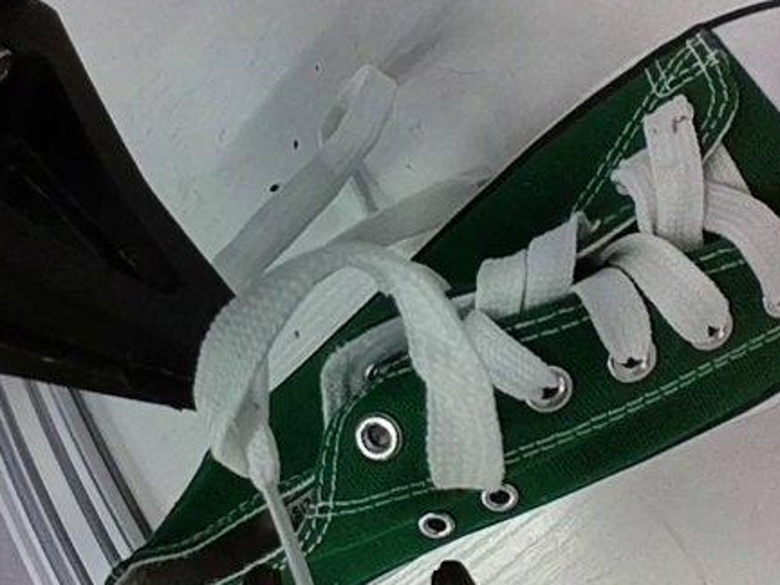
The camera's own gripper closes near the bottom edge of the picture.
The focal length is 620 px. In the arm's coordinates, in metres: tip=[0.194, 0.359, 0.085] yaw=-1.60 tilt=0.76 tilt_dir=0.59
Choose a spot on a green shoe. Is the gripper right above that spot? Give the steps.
Green shoe: pixel (670, 269)
Where the gripper would land: (468, 515)
Offset right in the image ~ 0.047 m
Offset up in the image ~ 0.051 m
Image right, in the arm's axes = (cos(yaw), sin(yaw)) = (cos(-1.60), sin(-1.60)) = (-0.029, -1.000)
Image up, in the arm's axes = (-sin(yaw), cos(yaw)) = (1.000, -0.029)
Move = offset right * image right + offset up * image up = 0.047 * (-0.029, -1.000) + 0.051 * (1.000, -0.029) = (0.050, -0.048) m
Target = tip + move = (0.194, 0.359) + (0.050, -0.048) = (0.244, 0.311) m
Distance to move = sqrt(0.050**2 + (-0.048)**2) = 0.069 m
Lined up (within 0.02 m)? 0.069 >= 0.02, so no
